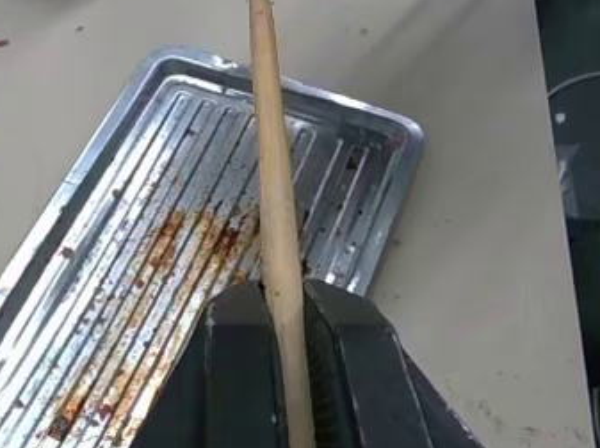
Estimate the distance from the camera to the wooden skewer at <273, 212>. (Unit: m) Just the number.
0.10
Estimate the distance from the camera to the point at <59, 395>. (Unit: m) Just the number.
0.25
Estimate the distance from the camera to the point at <271, 436>. (Unit: m) Just the number.
0.06
Estimate the distance from the camera to the point at <132, 208>. (Unit: m) Just the number.
0.30
